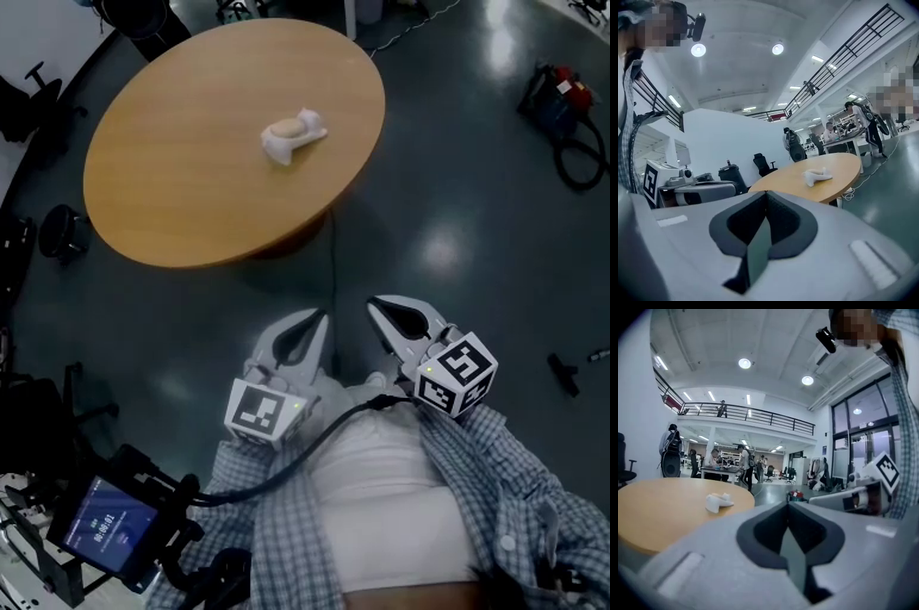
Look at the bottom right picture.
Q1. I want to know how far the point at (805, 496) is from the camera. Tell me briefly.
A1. About 9 feet.

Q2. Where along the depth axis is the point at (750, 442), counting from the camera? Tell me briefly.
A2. Somewhere near 18 feet.

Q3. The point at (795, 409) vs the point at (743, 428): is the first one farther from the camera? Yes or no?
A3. yes

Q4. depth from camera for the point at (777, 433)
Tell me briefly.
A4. Roughly 13 feet.

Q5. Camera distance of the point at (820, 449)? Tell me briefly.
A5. Close to 13 feet.

